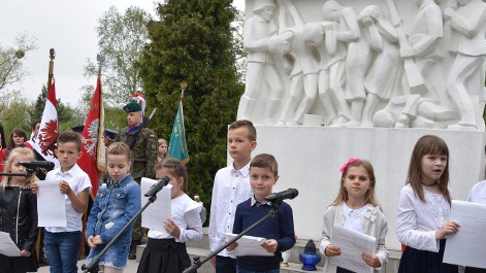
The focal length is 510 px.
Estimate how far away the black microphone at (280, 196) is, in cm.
245.7
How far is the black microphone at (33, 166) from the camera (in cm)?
343.9
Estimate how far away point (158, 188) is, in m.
2.75
